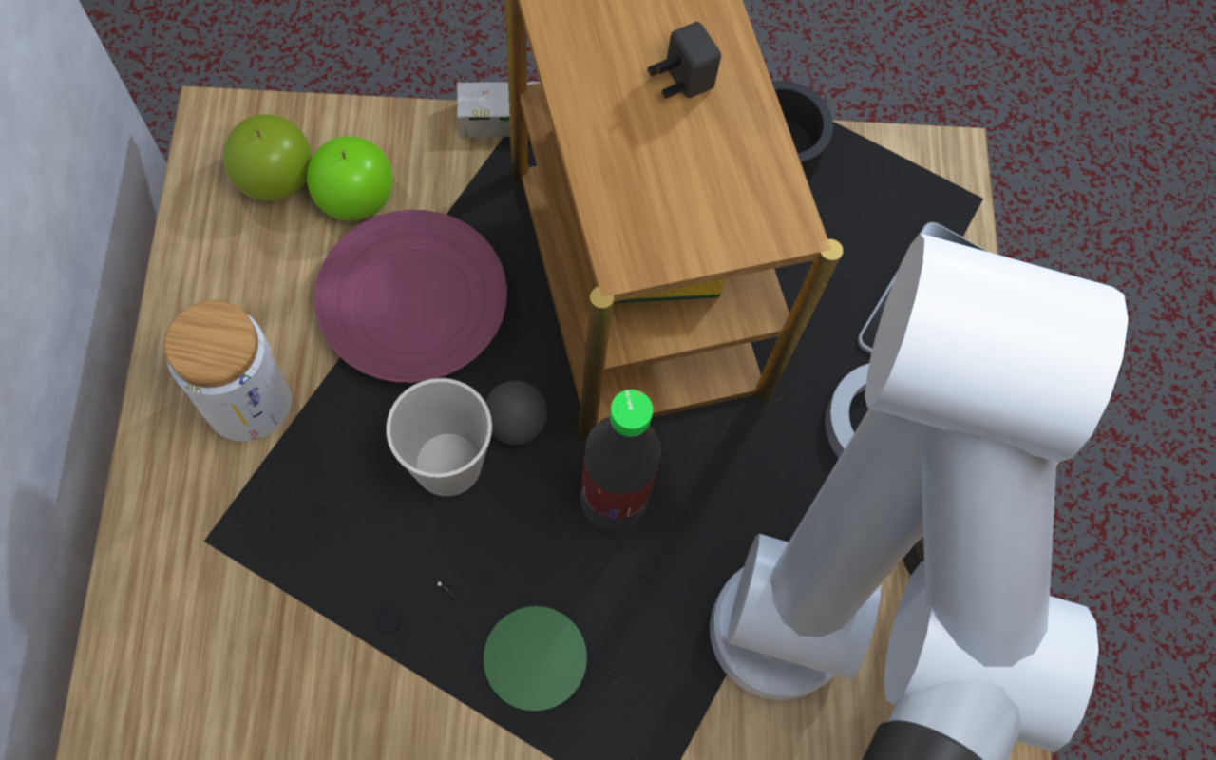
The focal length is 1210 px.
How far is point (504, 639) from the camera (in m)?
1.026
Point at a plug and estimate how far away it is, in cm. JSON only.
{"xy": [690, 62], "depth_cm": 86.4}
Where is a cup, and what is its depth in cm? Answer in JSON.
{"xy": [440, 434], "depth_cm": 109.0}
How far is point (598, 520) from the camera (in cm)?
105.1
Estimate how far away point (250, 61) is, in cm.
205.5
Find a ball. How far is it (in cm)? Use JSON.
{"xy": [516, 412], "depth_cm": 104.8}
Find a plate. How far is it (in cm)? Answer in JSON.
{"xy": [410, 295], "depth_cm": 114.0}
